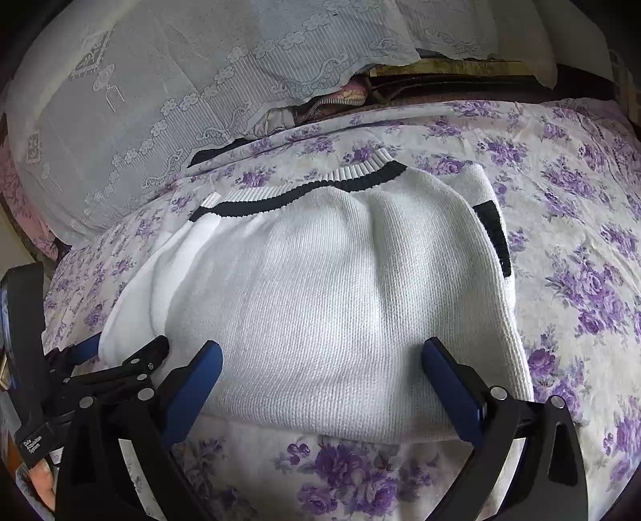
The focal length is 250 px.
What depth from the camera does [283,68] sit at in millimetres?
366

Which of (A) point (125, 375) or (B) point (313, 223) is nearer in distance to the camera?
(A) point (125, 375)

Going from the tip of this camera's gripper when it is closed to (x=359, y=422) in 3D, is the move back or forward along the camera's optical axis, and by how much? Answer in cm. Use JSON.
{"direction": "back", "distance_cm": 3.7}

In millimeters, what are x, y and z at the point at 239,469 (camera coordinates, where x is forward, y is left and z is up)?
(84, 40, -94)

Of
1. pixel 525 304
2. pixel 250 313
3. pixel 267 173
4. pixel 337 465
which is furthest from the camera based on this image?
pixel 267 173

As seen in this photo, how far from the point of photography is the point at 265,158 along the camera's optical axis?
1.076 feet

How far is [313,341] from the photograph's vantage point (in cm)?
12.7

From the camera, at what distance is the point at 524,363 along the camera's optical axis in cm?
7.1

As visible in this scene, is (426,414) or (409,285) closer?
(426,414)

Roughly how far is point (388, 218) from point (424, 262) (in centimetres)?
4.3

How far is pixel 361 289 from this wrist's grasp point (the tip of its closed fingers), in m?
0.035

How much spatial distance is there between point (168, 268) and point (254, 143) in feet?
0.811

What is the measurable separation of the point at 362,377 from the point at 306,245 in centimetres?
10.1

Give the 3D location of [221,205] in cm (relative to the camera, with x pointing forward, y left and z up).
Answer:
(27.6, 12.3, 8.1)

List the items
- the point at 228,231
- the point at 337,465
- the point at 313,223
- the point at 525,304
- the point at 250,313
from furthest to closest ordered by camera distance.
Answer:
the point at 228,231 → the point at 313,223 → the point at 250,313 → the point at 525,304 → the point at 337,465

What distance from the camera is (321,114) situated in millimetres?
461

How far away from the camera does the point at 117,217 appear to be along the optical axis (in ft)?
1.951

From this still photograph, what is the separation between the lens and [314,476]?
7.9cm

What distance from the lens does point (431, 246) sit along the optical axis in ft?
0.446

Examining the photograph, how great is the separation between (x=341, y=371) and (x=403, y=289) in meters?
0.056

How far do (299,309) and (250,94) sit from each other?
0.509 meters

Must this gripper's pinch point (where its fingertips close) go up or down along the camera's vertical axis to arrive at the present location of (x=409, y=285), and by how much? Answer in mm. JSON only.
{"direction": "up", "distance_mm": 29}

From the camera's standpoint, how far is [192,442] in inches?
3.84

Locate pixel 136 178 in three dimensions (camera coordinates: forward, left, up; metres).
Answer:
(0.520, 0.535, 0.269)

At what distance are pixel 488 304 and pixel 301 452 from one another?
109mm

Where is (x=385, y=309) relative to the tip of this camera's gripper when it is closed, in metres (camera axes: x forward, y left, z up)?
(-0.001, -0.032, 0.016)
